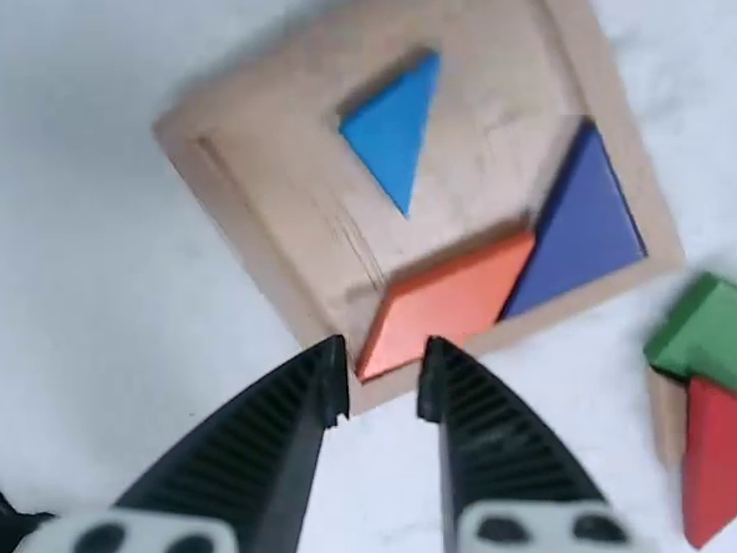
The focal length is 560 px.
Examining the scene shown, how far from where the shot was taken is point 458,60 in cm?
15.8

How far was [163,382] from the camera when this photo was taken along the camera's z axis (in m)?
0.20

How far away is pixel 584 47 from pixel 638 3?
2.0cm

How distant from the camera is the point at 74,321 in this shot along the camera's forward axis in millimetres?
195

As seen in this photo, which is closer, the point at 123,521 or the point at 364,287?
the point at 123,521

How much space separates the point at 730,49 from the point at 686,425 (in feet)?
0.41

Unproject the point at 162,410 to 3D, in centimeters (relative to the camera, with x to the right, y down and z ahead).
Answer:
(-7.6, 4.9, 20.9)

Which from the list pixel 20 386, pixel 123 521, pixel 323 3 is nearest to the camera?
pixel 123 521

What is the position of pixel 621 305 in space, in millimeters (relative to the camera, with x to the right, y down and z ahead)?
(86, 10, 189)

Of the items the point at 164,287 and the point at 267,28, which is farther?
the point at 164,287

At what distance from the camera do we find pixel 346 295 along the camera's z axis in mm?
189

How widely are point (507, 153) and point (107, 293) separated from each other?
138 millimetres

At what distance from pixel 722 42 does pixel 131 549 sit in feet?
0.60

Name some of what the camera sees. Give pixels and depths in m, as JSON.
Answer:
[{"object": "dark blue triangle", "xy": [582, 226], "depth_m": 0.171}, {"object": "red triangle", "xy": [717, 456], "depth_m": 0.197}, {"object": "square wooden tray", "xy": [202, 162], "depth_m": 0.169}, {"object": "light blue triangle", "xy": [395, 131], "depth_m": 0.158}]

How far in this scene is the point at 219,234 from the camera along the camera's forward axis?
0.588ft

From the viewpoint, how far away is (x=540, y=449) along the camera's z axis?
0.306 feet

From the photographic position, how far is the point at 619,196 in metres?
0.17

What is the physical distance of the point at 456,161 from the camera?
169 mm
